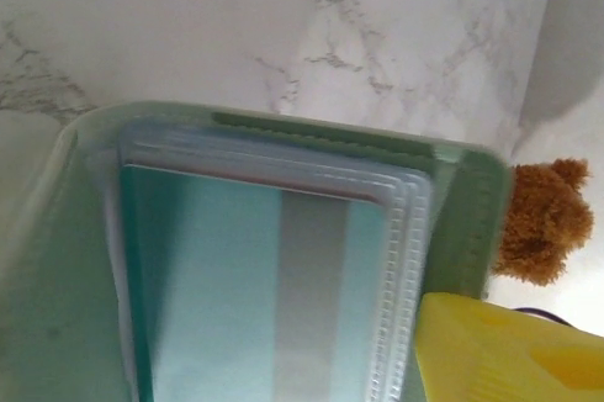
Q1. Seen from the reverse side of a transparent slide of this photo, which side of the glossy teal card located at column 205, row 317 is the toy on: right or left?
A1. left

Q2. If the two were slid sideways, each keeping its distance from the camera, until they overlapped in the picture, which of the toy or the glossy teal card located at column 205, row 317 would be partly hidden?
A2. the toy

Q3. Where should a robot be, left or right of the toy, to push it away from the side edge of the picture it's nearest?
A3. right

